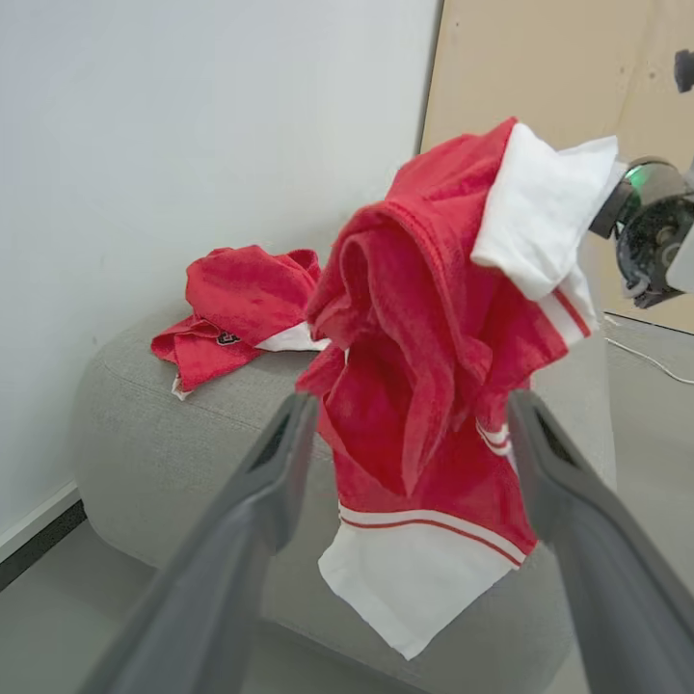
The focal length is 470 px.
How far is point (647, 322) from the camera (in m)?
1.67
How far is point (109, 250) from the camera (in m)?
0.59
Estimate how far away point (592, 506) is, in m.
0.07
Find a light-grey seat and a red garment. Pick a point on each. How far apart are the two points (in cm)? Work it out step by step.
Light-grey seat: at (162, 446), depth ~ 43.7 cm
Red garment: at (248, 285), depth ~ 45.7 cm
Offset in the image plane ~ 17.1 cm
Depth offset = 45.7 - 43.7 = 2.0 cm
Total distance = sqrt(offset in the image plane**2 + depth offset**2) = sqrt(17.1**2 + 2.0**2) = 17.2 cm
